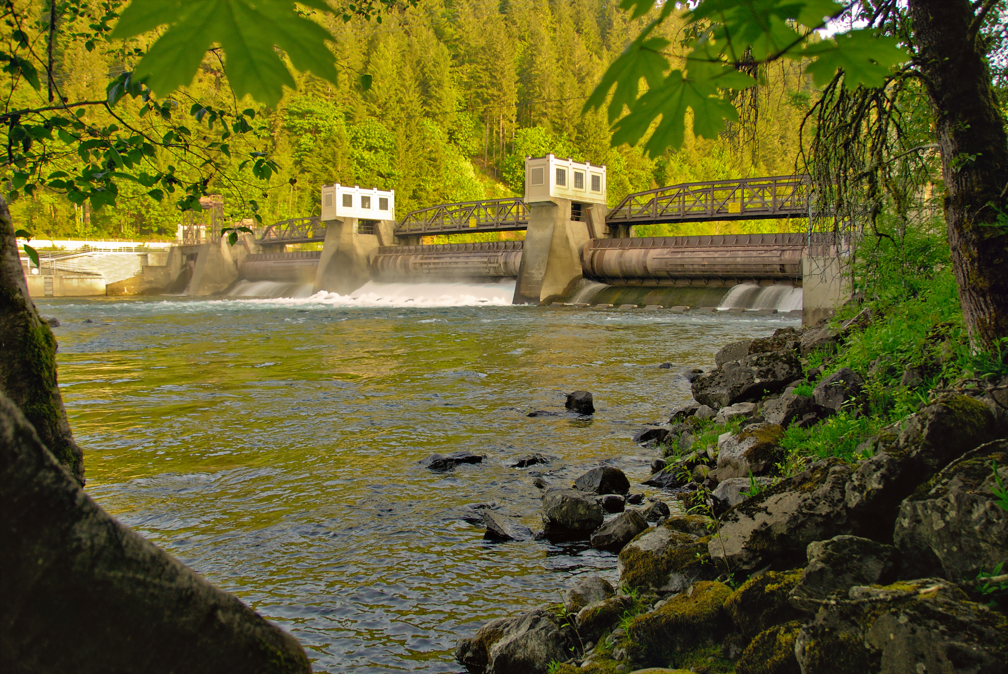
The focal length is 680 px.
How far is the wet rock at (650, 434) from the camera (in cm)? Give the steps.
Endpoints: (634, 434), (667, 434)
Actual span ≈ 32.8 cm
Apparent span = 667 - 634 = 33 px
Distance from the camera = focal length · actual span / apparent span = 680 · 32.8 / 33 = 675.9 cm
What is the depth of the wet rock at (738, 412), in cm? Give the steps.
Endpoints: (715, 417), (756, 406)
Actual span ≈ 39.0 cm
Apparent span = √((756 - 715)² + (417 - 406)²) = 42 px
Distance from the camera = focal length · actual span / apparent span = 680 · 39.0 / 42 = 631.4 cm
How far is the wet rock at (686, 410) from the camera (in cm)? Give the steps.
Endpoints: (669, 417), (699, 406)
Actual span ≈ 34.5 cm
Apparent span = √((699 - 669)² + (417 - 406)²) = 32 px
Distance from the camera = focal length · actual span / apparent span = 680 · 34.5 / 32 = 733.1 cm
